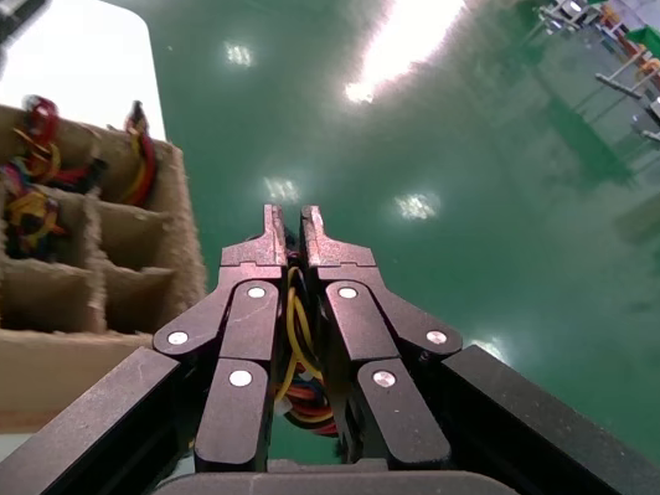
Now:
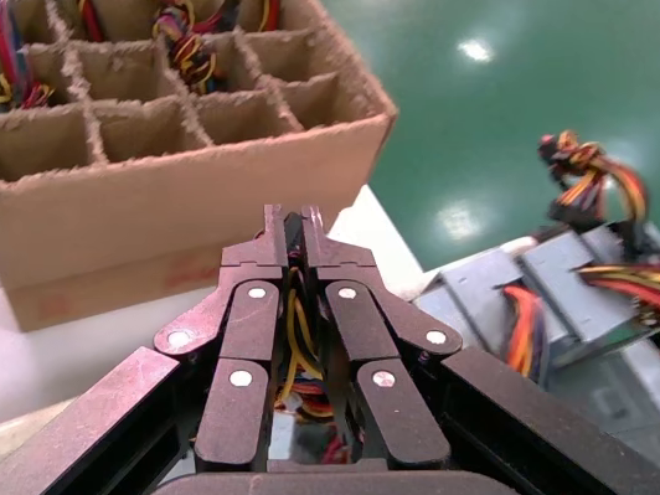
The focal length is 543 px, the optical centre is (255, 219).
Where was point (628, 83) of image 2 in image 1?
[517, 292]
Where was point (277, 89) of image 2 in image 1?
[101, 273]
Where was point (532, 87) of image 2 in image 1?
[434, 269]
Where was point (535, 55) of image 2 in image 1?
[445, 240]
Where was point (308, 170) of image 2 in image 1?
[98, 368]
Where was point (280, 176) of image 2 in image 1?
[65, 369]
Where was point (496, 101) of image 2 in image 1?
[398, 272]
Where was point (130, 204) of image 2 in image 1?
out of view
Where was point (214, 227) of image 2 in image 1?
out of view
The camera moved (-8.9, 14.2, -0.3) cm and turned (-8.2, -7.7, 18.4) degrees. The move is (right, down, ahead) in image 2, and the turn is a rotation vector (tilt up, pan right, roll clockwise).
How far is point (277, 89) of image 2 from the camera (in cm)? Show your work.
In image 1: (101, 273)
Lens distortion: small
Corrected for the turn = (101, 273) rotated by (8.2, 7.7, -18.4) degrees = (189, 229)
Parallax in y = 229 - 89 = 140 px
Pixels from centre = 229 - 219 = 10 px
Depth = (focal length * move down - pixels from centre * move ahead) / parallax = (543 * 14.2 - 10 * (-0.3)) / 140 = (7710.6 - (-3)) / 140 = 7713.6 / 140 = 55.1 cm
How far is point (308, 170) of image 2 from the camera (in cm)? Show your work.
In image 1: (98, 368)
Lens distortion: small
Corrected for the turn = (98, 368) rotated by (8.2, 7.7, -18.4) degrees = (217, 314)
Parallax in y = 314 - 170 = 144 px
Pixels from centre = 314 - 219 = 95 px
Depth = (focal length * move down - pixels from centre * move ahead) / parallax = (543 * 14.2 - 95 * (-0.3)) / 144 = (7710.6 - (-28.5)) / 144 = 7739.1 / 144 = 53.7 cm
